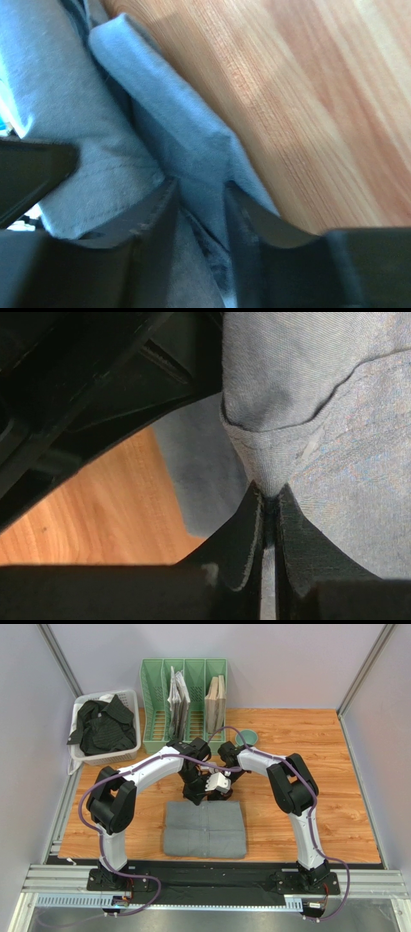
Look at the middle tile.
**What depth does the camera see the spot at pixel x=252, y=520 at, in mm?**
Around 106 mm.

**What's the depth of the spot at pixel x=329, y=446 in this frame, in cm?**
Around 18.2 cm.

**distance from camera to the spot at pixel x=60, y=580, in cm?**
Around 3.6 cm.

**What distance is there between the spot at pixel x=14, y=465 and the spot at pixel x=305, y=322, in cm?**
Around 9.4 cm.

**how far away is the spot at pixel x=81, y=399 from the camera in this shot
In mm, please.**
Around 96 mm.

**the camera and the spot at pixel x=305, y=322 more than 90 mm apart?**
Yes.

